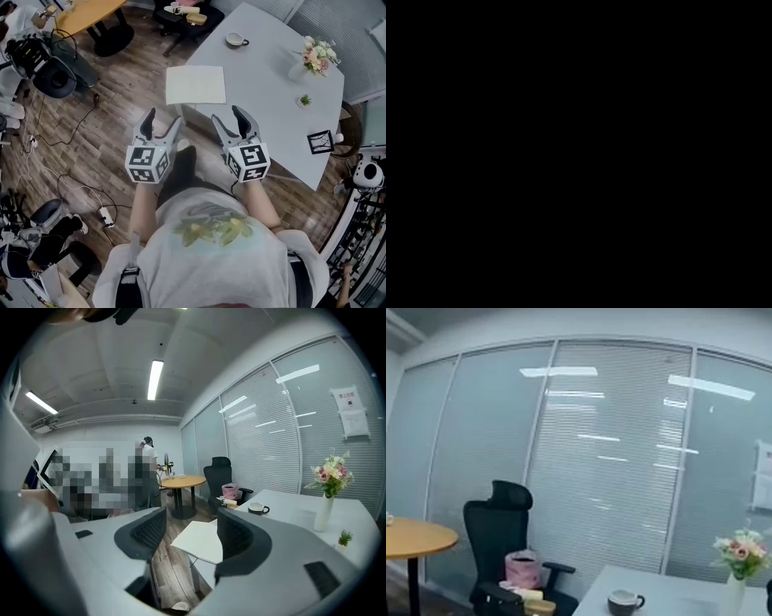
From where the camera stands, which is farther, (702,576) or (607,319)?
(607,319)

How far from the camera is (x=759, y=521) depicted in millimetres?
1075

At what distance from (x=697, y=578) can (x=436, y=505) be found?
223.2 cm

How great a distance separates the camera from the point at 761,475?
113.3cm

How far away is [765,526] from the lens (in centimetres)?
105.5

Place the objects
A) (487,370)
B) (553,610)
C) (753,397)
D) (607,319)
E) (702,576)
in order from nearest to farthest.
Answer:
1. (553,610)
2. (702,576)
3. (753,397)
4. (607,319)
5. (487,370)

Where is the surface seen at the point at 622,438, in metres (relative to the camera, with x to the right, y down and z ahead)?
(0.292, -0.167, 1.476)

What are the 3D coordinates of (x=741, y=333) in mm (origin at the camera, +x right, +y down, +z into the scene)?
(1223, -1133, 1410)

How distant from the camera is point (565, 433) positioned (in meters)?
1.603

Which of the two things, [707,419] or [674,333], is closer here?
[707,419]

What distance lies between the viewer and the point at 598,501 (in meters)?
1.428

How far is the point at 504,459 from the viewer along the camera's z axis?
1.712 meters

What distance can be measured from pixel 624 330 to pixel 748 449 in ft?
4.293

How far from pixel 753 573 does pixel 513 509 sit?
4.424 ft

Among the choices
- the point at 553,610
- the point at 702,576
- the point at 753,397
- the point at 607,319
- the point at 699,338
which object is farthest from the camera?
the point at 607,319

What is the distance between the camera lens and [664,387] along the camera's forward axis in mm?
1475

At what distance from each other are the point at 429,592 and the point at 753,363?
134.52 inches

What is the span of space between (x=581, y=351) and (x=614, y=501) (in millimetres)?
1208

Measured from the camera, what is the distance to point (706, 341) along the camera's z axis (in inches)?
57.85

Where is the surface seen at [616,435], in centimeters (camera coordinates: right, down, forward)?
(25.5, -18.7, 149.3)

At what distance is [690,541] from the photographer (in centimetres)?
118.8

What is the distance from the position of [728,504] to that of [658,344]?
1289 millimetres

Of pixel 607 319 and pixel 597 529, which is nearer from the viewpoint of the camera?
pixel 597 529
